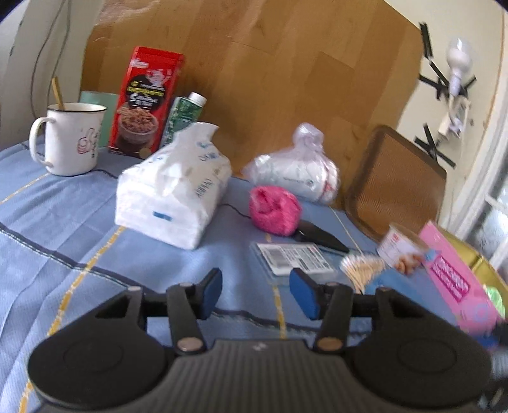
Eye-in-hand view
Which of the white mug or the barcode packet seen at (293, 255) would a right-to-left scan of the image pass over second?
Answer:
The white mug
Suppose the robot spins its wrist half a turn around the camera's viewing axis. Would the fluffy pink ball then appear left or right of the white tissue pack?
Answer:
Left
